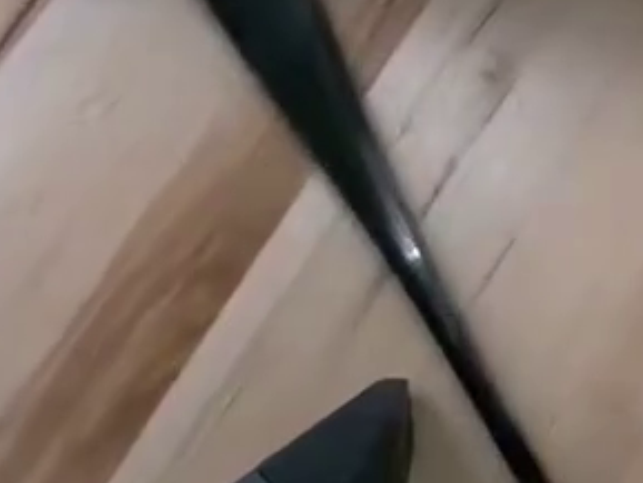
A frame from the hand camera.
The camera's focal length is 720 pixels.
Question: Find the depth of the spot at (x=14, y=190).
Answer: Seen from the camera, the spot at (x=14, y=190) lies at a depth of 106 mm.

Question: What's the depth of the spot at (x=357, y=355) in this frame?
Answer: From where the picture was taken, the spot at (x=357, y=355) is about 104 mm away.

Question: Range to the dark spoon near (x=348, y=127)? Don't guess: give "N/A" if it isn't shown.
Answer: From the viewpoint of this photo, the dark spoon near (x=348, y=127) is 105 mm away.

